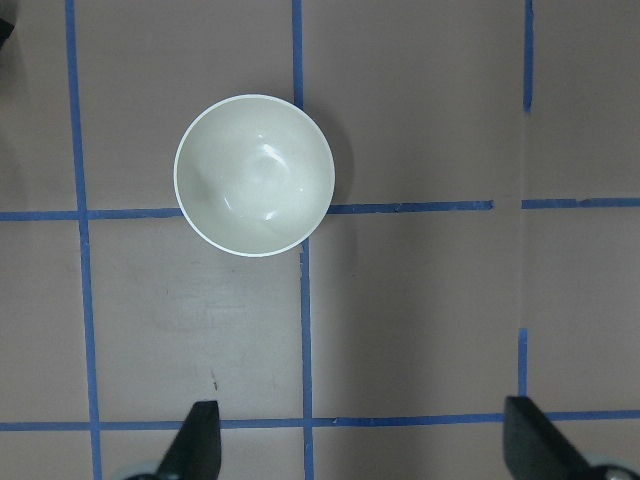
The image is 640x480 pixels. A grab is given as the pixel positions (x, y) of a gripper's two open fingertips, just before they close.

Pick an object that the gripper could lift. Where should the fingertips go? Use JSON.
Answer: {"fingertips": [[269, 145], [286, 94]]}

